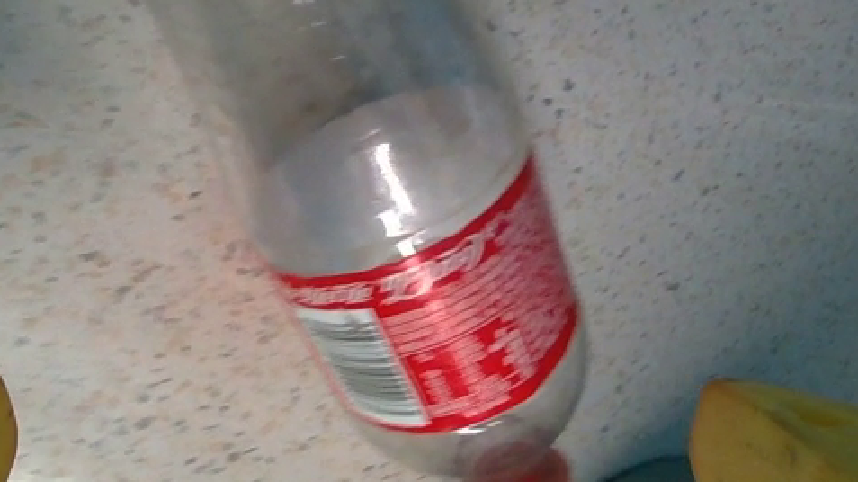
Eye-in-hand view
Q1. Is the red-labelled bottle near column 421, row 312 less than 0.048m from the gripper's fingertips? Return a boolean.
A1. true

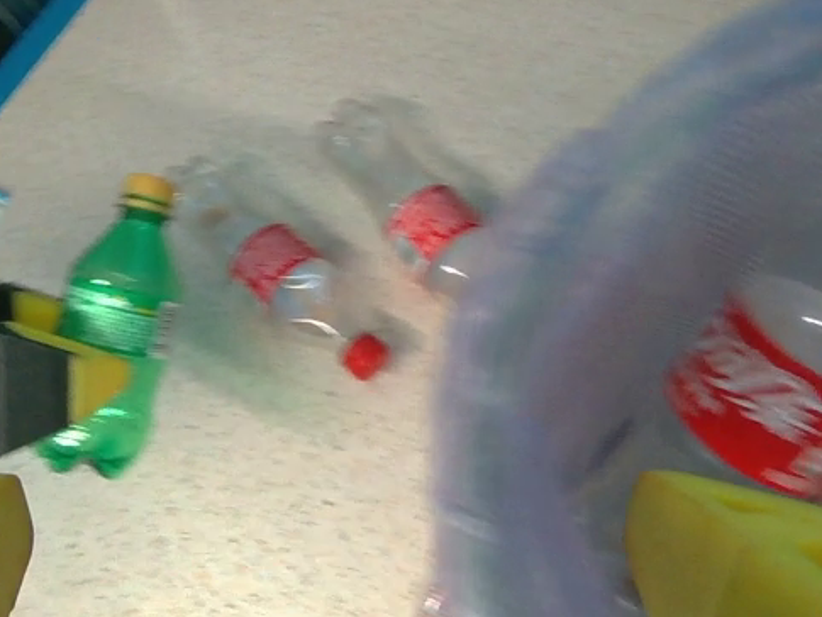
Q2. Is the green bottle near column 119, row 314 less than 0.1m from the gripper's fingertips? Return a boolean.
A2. false

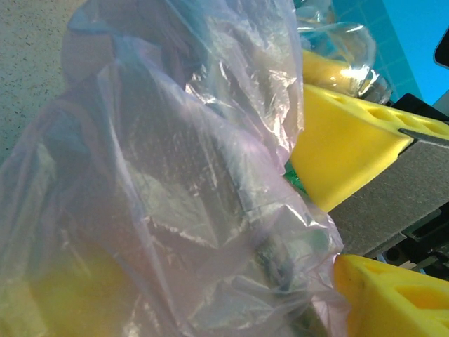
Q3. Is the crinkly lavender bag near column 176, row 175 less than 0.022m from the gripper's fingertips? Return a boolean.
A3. false

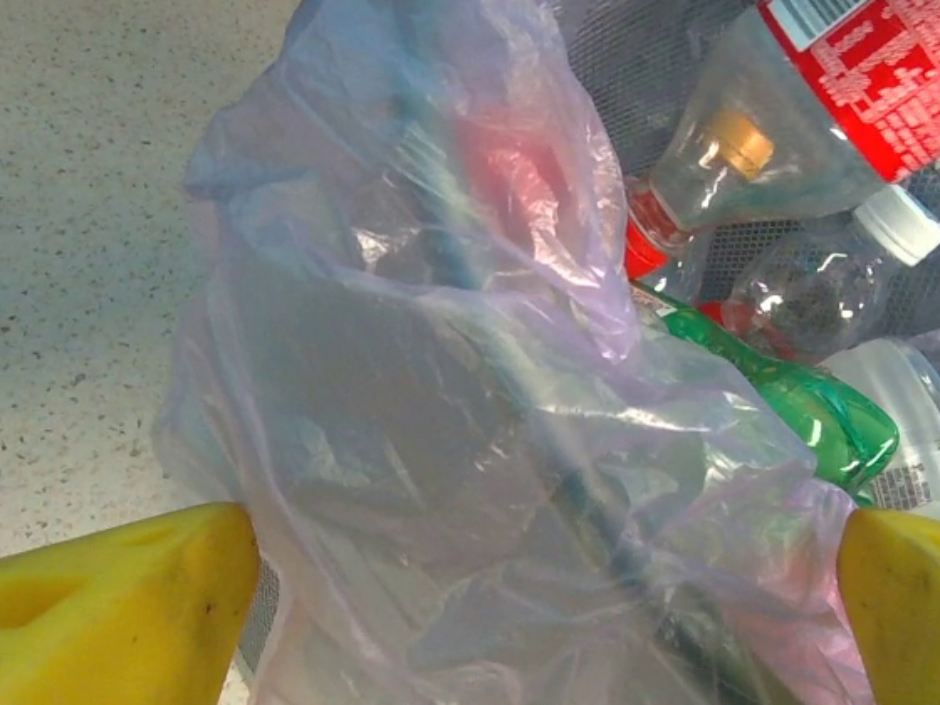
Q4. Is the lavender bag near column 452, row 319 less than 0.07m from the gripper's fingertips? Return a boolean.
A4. true

